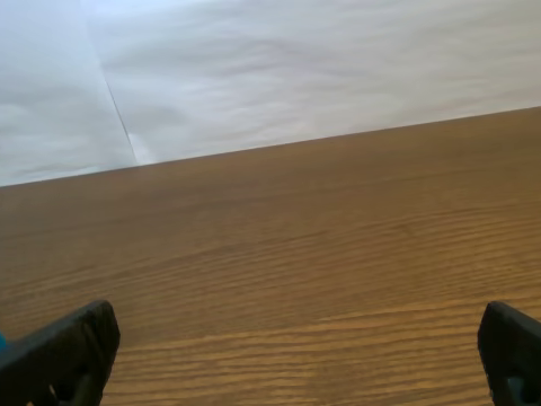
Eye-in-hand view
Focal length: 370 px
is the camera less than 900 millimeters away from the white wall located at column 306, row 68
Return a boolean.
True
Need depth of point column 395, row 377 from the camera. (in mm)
The picture puts point column 395, row 377 at a depth of 261 millimeters.
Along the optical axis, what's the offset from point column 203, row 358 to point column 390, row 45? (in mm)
Point column 390, row 45 is farther from the camera than point column 203, row 358 by 260 millimeters.
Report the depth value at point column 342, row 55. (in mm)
The depth at point column 342, row 55 is 568 millimeters.
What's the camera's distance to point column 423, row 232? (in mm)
Measured from the camera, point column 423, row 232 is 391 millimeters away.
